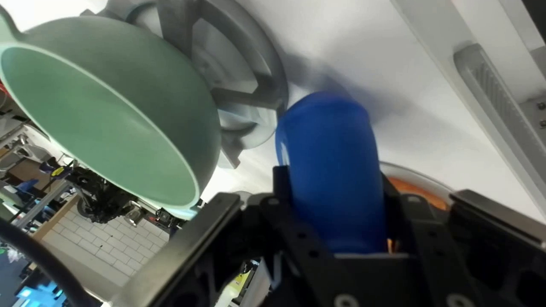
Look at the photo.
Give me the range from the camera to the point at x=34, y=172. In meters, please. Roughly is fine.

1.90m

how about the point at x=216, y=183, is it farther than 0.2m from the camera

yes

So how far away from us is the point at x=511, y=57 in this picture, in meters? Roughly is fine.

0.36m

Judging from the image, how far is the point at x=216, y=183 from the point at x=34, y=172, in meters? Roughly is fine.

2.10m

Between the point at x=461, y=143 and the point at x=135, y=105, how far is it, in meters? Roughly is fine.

0.16m

